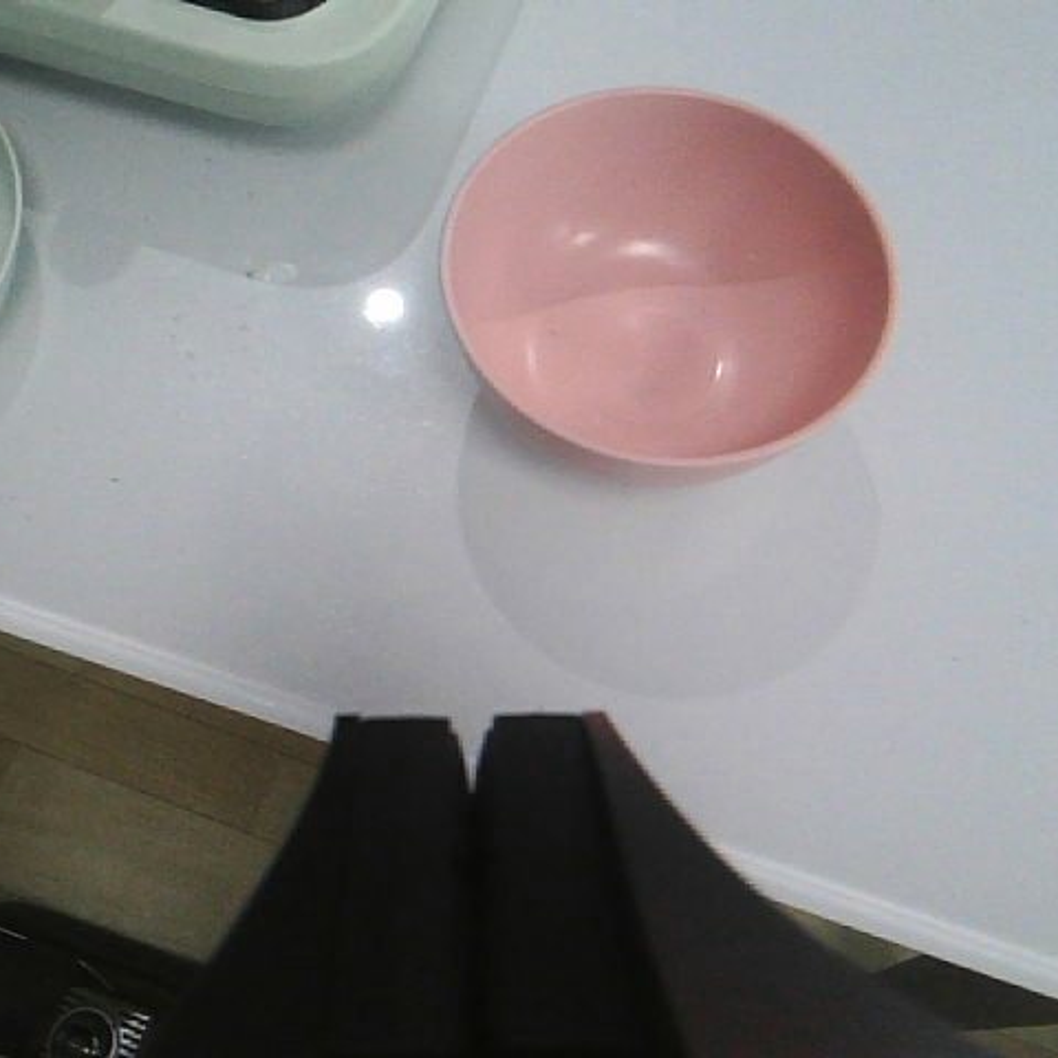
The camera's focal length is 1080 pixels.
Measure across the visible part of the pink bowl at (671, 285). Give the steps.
Actual size: about 13.3 cm
Edges: (444, 277), (891, 277)
Size in pixels = 891 - 444 = 447 px
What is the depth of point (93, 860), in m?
1.05
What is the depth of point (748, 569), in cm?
35.1
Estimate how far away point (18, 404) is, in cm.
37.1
